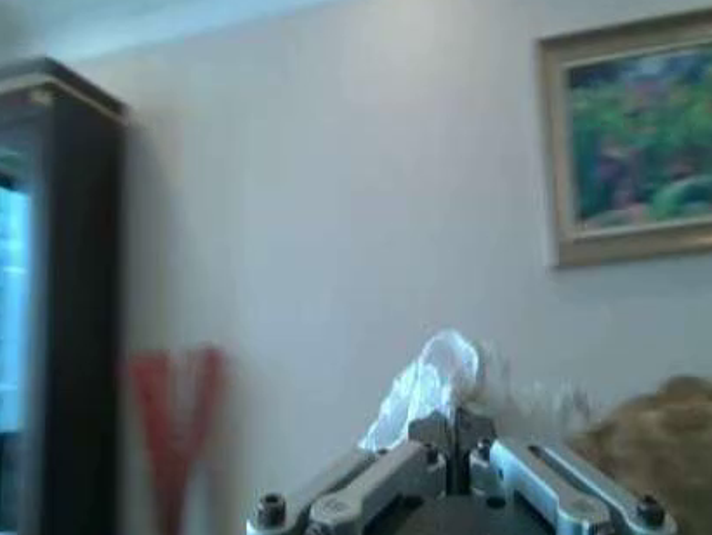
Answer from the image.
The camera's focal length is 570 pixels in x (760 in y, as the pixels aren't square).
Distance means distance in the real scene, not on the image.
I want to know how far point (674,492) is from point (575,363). distance from point (674,492) to point (575,363) is roughly 0.48 m
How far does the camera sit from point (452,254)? The distance from the camera to point (452,254) comes out to 2.09 m.
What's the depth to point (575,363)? Point (575,363) lies at roughly 1.91 m from the camera.
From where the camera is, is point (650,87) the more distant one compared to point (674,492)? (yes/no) Yes.
